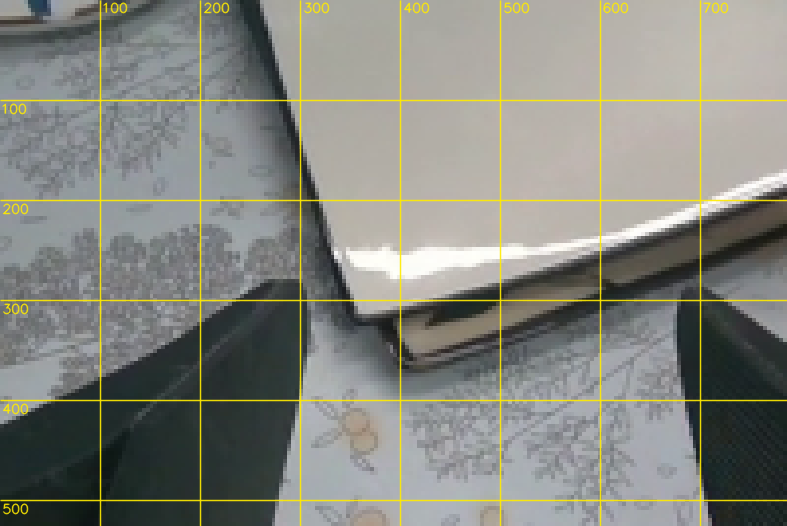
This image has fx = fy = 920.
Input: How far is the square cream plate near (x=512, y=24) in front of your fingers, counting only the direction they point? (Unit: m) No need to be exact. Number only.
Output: 0.20
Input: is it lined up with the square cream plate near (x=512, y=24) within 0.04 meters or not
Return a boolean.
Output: false
